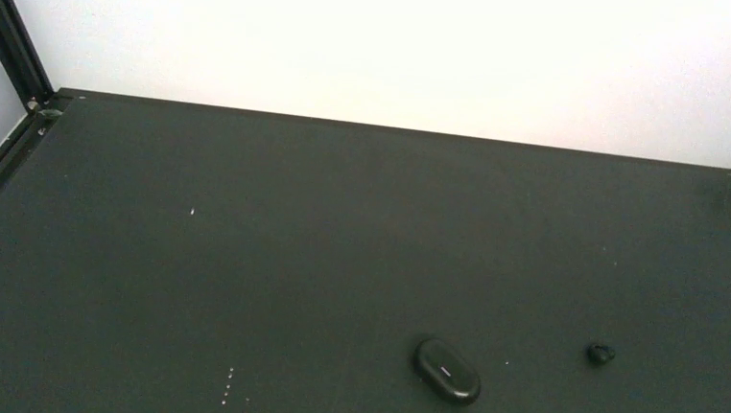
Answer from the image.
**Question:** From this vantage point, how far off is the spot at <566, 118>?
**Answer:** It's roughly 64.8 cm from the lens.

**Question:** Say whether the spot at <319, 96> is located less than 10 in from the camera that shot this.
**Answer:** no

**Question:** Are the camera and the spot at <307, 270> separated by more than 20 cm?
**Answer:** yes

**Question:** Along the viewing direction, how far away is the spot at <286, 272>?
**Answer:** The spot at <286, 272> sits about 42.8 cm away.

